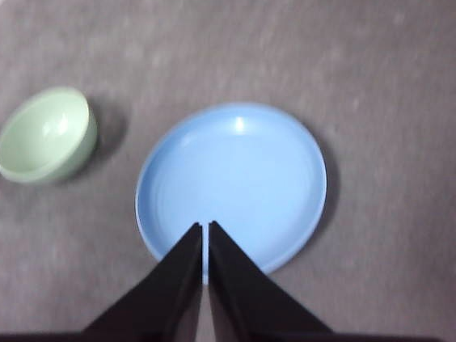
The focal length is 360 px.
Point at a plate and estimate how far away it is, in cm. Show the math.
Location: (241, 166)
Edge pixels: (136, 203), (326, 178)
Size in pixels = sqrt((326 - 136)^2 + (203 - 178)^2) = 192 px
Real size ≈ 19.8 cm
Distance from the camera = focal length * real size / size in pixels = 360 * 19.8 / 192 = 37.1 cm
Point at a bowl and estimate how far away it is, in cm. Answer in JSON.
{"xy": [47, 140], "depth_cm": 52.5}
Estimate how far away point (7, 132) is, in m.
0.503
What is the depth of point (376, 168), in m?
0.357
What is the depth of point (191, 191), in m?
0.402
